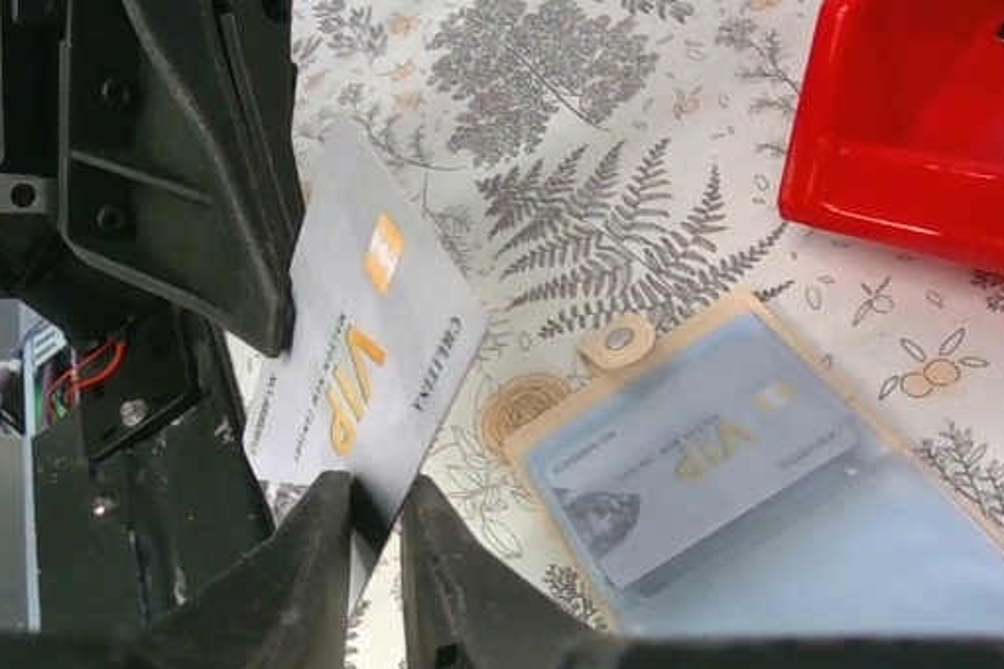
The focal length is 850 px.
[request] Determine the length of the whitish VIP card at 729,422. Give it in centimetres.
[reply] 9.4 centimeters
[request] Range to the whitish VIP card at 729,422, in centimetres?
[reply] 27.8 centimeters
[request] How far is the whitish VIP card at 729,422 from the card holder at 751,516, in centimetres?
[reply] 3.4 centimeters
